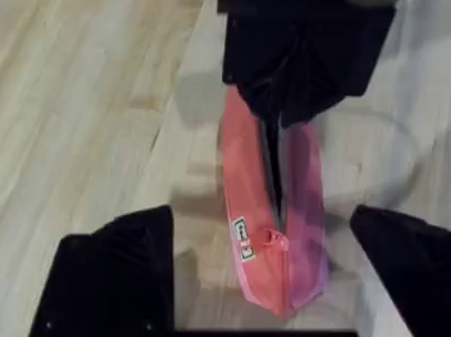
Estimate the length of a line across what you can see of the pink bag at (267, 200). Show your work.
Real size ≈ 8.2 cm
Edges: (227, 204), (321, 195)
Size in the image = √((321 - 227)² + (204 - 195)²) = 94 px
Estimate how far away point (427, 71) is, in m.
0.423
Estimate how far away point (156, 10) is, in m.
0.502
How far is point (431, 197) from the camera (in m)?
0.381
